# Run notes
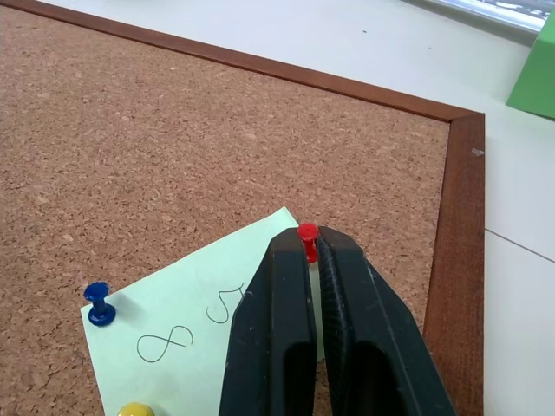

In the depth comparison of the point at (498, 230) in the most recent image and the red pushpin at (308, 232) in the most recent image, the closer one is the red pushpin at (308, 232) in the most recent image.
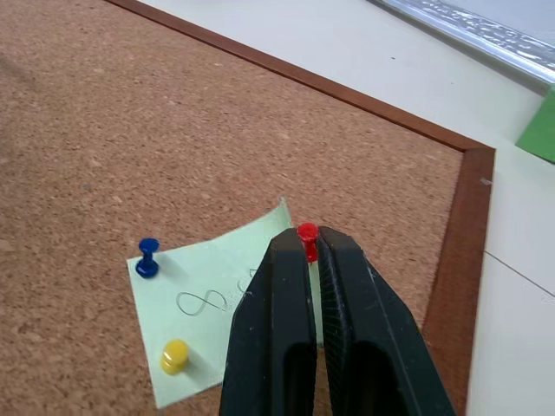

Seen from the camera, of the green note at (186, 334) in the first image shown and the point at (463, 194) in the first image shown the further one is the point at (463, 194) in the first image shown.
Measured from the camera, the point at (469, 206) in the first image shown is 6 inches away.
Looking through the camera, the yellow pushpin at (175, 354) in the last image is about 4 inches away.
